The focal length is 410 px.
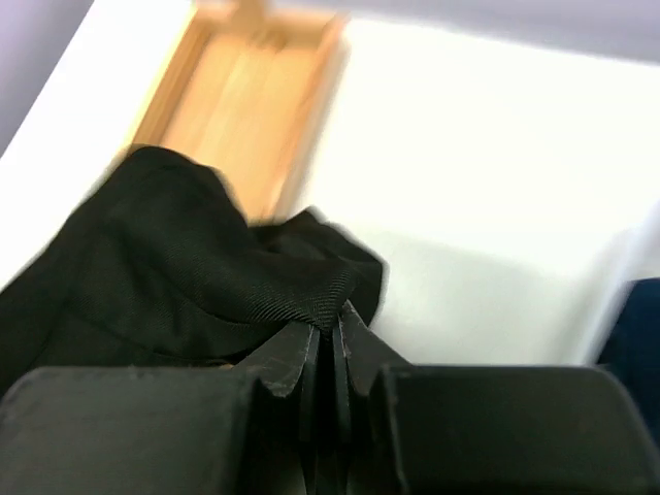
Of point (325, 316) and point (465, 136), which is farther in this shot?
point (465, 136)

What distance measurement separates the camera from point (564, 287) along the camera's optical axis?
1.433 ft

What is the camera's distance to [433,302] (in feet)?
1.488

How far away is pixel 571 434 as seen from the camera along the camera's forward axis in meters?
0.030

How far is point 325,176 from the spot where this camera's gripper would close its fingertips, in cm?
39.2

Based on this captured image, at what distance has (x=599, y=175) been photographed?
470mm

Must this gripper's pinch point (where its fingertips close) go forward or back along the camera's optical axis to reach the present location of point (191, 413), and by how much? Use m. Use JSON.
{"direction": "back", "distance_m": 0.117}

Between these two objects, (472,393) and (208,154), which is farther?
(208,154)

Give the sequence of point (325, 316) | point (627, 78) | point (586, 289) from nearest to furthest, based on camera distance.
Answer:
1. point (325, 316)
2. point (586, 289)
3. point (627, 78)

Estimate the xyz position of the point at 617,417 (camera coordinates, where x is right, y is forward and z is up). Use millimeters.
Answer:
(22, 31, -13)

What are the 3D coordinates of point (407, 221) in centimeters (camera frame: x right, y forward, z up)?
(9.6, 48.9, 3.0)

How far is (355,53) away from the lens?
22.93 inches

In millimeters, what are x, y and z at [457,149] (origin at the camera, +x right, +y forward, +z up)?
(163, 509, 122)

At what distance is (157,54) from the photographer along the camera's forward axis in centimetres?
64.5

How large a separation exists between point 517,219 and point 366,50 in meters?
0.320

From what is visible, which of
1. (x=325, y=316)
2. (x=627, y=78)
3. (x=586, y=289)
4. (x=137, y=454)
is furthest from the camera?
(x=627, y=78)

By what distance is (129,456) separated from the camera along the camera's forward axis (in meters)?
0.029

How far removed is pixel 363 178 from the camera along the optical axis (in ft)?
1.693

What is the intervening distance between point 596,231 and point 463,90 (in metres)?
0.241

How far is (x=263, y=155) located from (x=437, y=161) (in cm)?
22.8

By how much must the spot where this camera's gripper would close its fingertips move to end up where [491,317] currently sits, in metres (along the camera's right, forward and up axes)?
(0.180, 0.290, -0.058)

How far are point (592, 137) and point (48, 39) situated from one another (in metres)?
0.862

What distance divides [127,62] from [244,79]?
0.713ft

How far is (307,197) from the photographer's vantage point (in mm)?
520

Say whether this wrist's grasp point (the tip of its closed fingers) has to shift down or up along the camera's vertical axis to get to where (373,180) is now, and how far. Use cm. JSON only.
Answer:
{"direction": "up", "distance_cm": 10.1}

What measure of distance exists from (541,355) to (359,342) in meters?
0.399

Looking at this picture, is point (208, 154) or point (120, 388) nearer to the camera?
point (120, 388)
